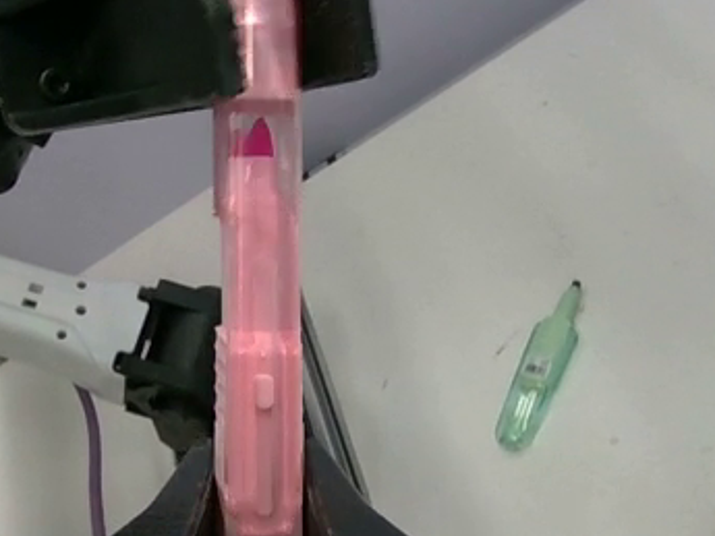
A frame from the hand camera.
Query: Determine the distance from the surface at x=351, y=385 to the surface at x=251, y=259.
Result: 18.4 inches
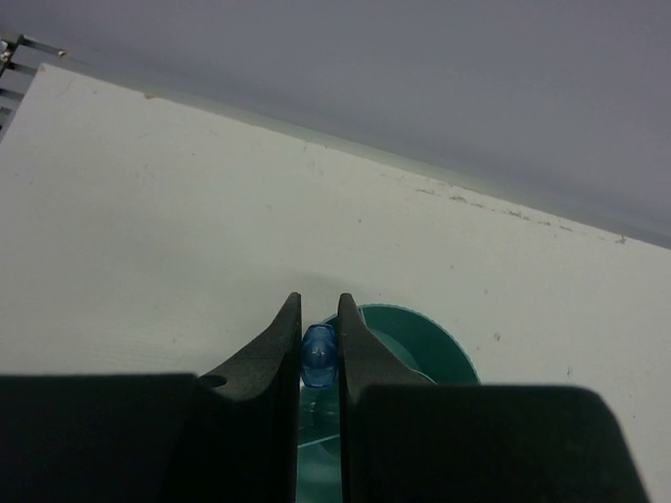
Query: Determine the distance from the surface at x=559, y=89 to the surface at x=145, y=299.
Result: 15.5 inches
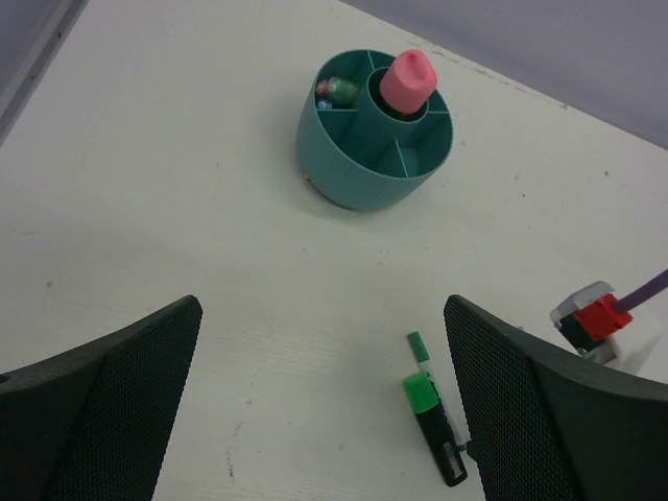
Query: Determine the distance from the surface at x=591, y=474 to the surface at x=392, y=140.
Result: 13.6 inches
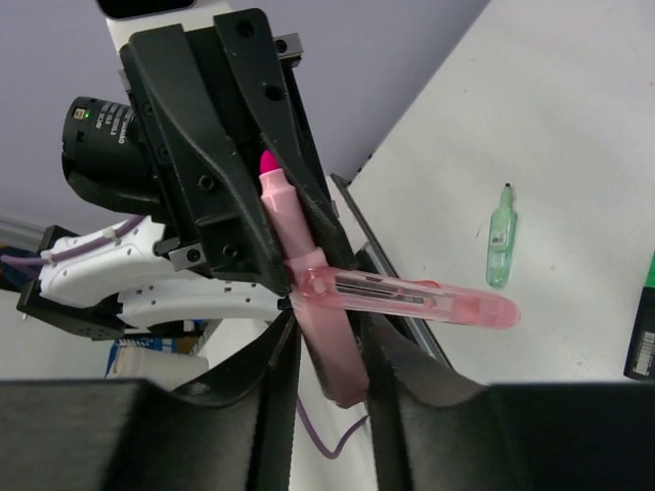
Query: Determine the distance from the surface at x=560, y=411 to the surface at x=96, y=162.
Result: 9.6 inches
